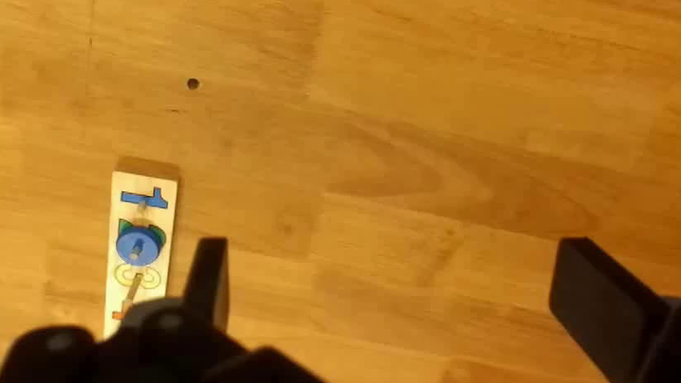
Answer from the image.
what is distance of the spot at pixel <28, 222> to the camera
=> Close to 51.5 centimeters.
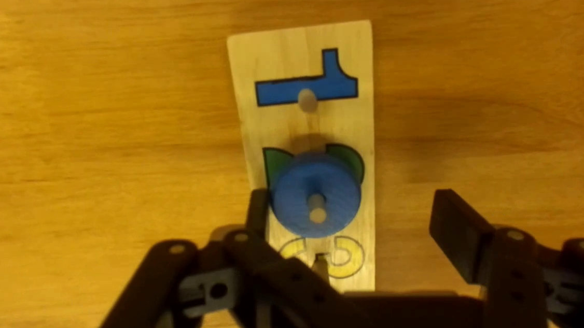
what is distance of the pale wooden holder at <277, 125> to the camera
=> Close to 15.4 centimeters.
